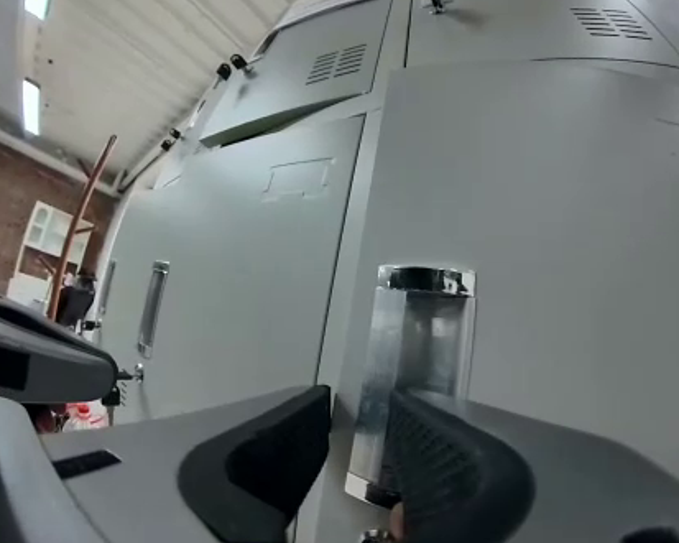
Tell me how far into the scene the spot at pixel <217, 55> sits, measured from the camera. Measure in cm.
149.4 centimetres.
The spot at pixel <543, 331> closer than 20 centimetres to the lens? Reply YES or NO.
YES.
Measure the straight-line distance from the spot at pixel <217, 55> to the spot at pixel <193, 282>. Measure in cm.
228.2 centimetres.
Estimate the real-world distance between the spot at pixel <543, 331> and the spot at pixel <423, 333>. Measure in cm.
5.9 centimetres.
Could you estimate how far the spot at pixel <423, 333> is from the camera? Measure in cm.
11.1 centimetres.
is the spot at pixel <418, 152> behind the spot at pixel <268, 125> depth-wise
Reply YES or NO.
NO.
